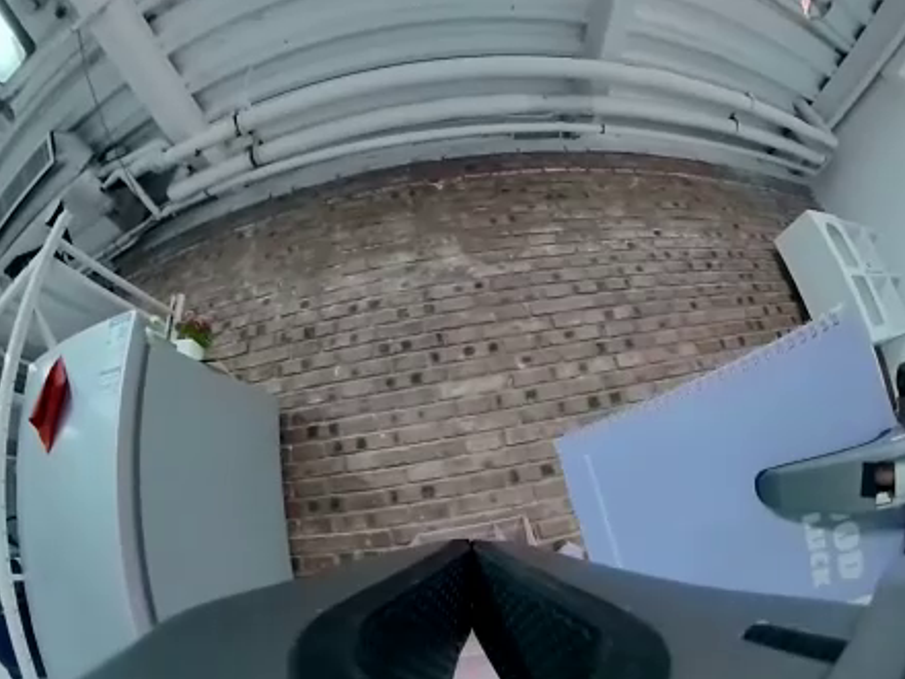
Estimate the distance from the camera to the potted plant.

590 mm

